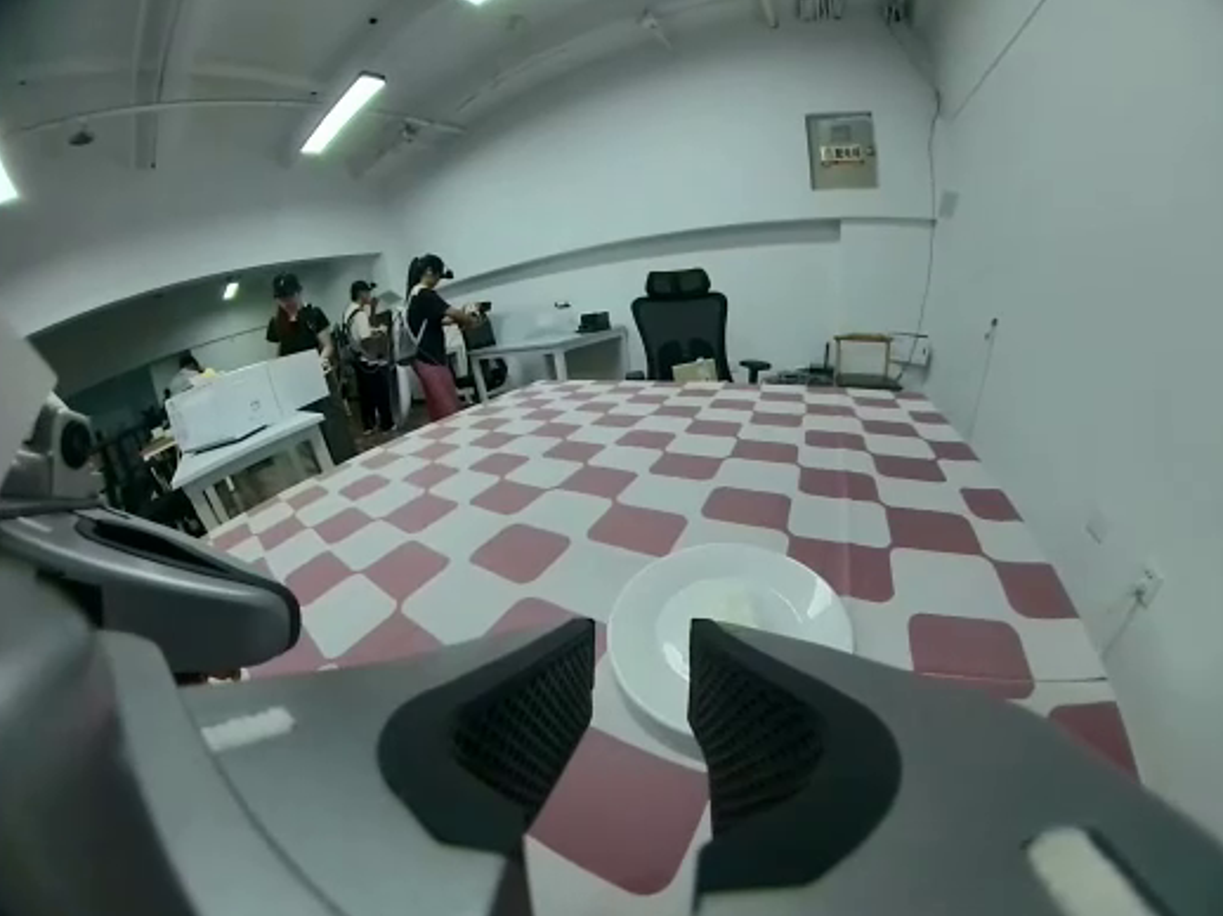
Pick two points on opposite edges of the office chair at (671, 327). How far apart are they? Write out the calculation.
Physical size: about 46.0 cm
Endpoints: (639, 330), (724, 324)
Size in pixels = sqrt((724 - 639)^2 + (330 - 324)^2) = 85 px
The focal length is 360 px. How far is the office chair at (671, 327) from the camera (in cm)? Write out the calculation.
Distance = focal length * physical size / size in pixels = 360 * 46.0 / 85 = 194.8 cm
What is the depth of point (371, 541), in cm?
33.6
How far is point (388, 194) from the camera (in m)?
3.337
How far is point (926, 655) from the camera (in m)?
0.167
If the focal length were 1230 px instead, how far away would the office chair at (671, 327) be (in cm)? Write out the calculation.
Distance = focal length * physical size / size in pixels = 1230 * 46.0 / 85 = 665.6 cm
